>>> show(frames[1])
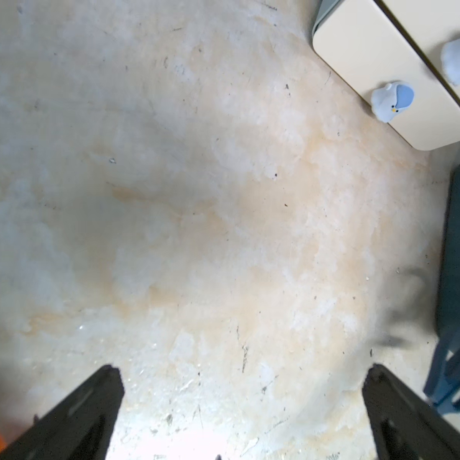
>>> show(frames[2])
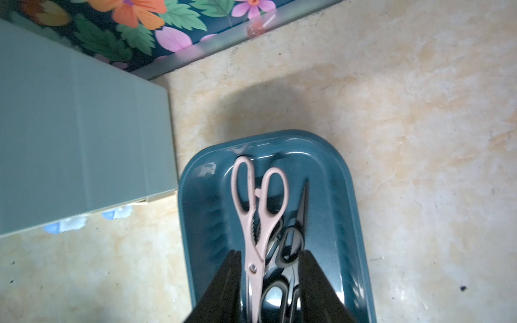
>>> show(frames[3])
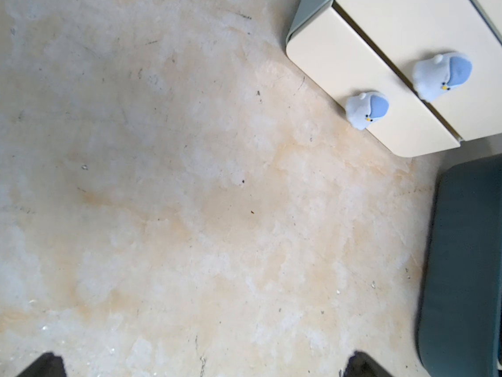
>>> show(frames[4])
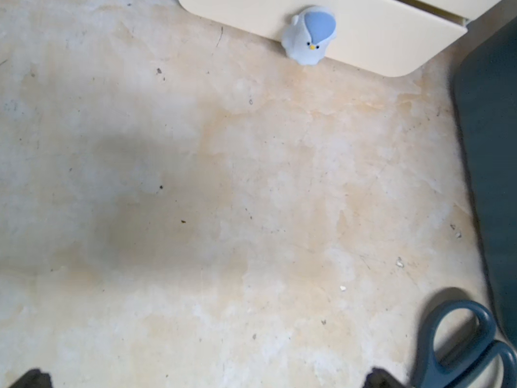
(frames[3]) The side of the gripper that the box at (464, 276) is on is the right.
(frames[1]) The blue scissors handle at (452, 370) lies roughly 0.182 m from the fingertips.
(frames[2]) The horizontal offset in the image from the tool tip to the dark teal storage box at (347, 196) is 0.063 m right.
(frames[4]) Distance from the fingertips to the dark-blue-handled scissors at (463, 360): 0.189 m.
